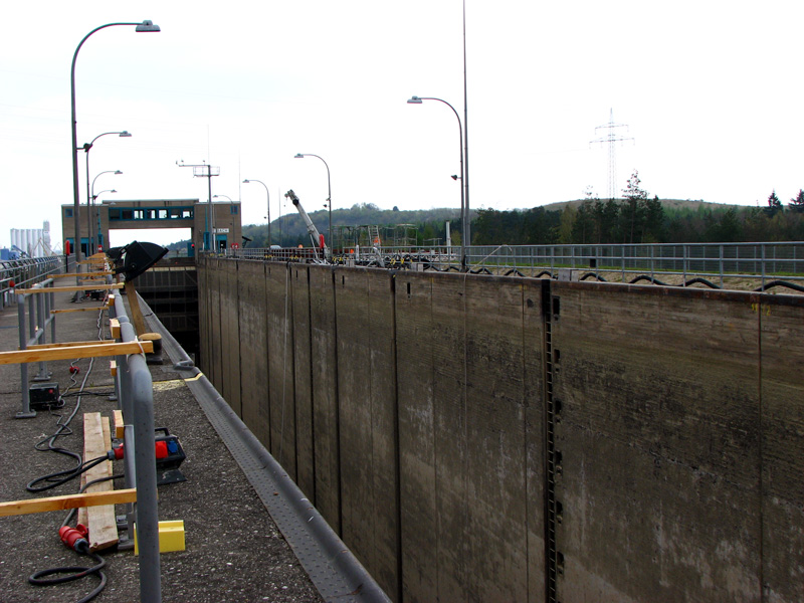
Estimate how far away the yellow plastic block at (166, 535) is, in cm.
515.6
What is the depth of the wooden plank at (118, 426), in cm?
636.1
